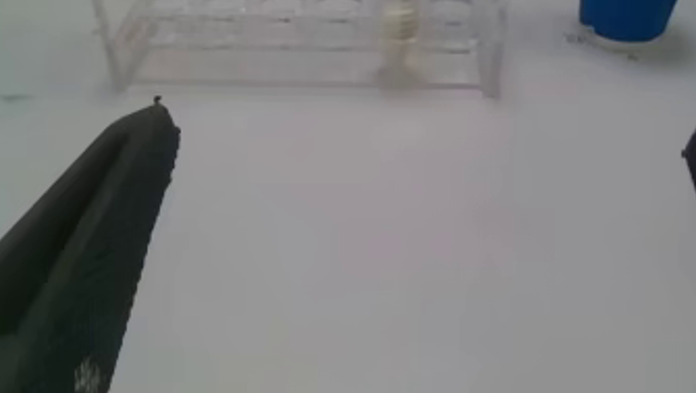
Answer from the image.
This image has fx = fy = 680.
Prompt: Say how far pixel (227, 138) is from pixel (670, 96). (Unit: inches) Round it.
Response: Just about 11 inches.

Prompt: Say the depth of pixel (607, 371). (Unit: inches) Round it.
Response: The camera is 10 inches from pixel (607, 371).

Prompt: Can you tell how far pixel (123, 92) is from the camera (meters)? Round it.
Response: Roughly 0.42 meters.

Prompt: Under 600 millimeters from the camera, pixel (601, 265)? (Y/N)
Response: Y

